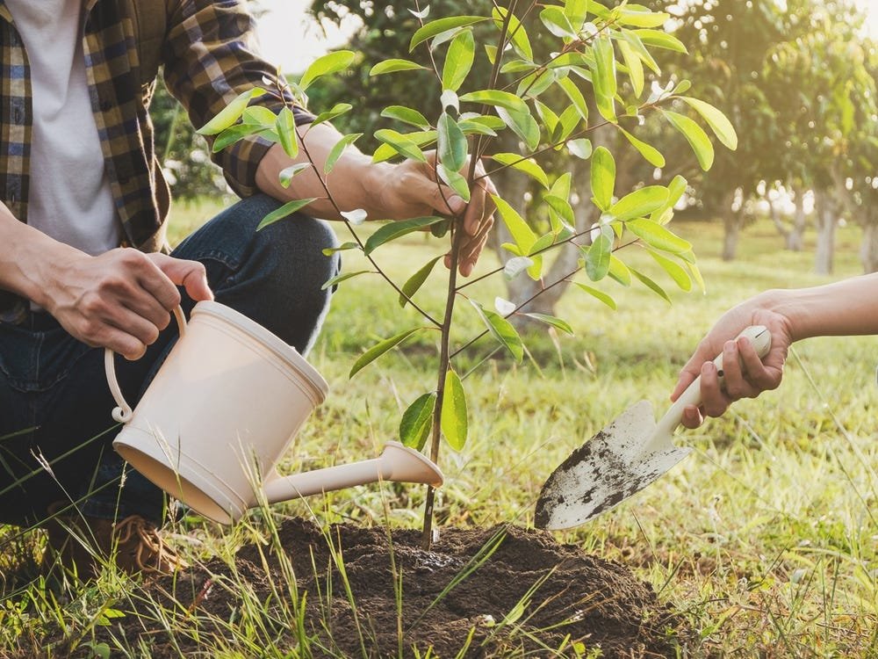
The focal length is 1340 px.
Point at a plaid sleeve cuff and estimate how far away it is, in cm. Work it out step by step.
Pixel: (252, 157)
Edge pixels: (228, 184), (301, 107)
Size in the image = √((301 − 228)² + (184 − 107)²) = 106 px
Real size ≈ 11.7 cm
Depth = focal length × real size / size in the image = 1340 × 11.7 / 106 = 147.9 cm
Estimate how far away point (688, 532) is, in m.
1.610
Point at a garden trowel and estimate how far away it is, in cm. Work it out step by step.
Pixel: (622, 456)
Edge pixels: (537, 526), (769, 335)
Size in the image = √((769 − 537)² + (526 − 335)²) = 301 px
Real size ≈ 29.9 cm
Depth = focal length × real size / size in the image = 1340 × 29.9 / 301 = 133.1 cm
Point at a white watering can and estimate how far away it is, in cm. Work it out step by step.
Pixel: (236, 420)
Edge pixels: (107, 378), (439, 483)
Size in the image = √((439 − 107)² + (483 − 378)²) = 348 px
Real size ≈ 31.3 cm
Depth = focal length × real size / size in the image = 1340 × 31.3 / 348 = 120.5 cm
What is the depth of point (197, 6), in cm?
151.1
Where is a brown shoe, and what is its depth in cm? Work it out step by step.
Pixel: (104, 544)
Edge pixels: (48, 535), (185, 563)
Size in the image = √((185 − 48)² + (563 − 535)²) = 140 px
Real size ≈ 14.8 cm
Depth = focal length × real size / size in the image = 1340 × 14.8 / 140 = 141.7 cm
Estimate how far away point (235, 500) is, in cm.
122.2
